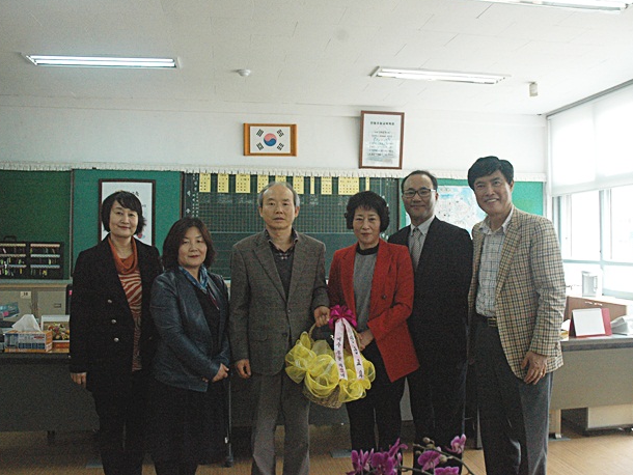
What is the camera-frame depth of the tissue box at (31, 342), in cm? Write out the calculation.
Opposite edges: (3, 341), (52, 341)
Physical size across the view ≈ 30.0 cm
Apparent size = 52 - 3 = 49 px
Focal length ≈ 540 px
Distance from the camera = focal length · physical size / apparent size = 540 · 30.0 / 49 = 330.6 cm
